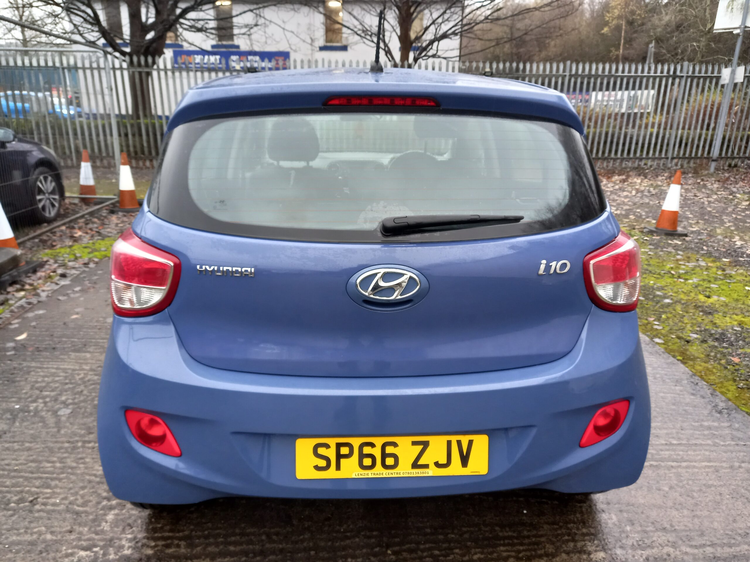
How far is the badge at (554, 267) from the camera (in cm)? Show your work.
Endpoints: (539, 267), (570, 267)
True size ≈ 7.8 cm
Size in the image = 570 − 539 = 31 px
Focal length ≈ 540 px
Distance = focal length × true size / size in the image = 540 × 7.8 / 31 = 135.9 cm
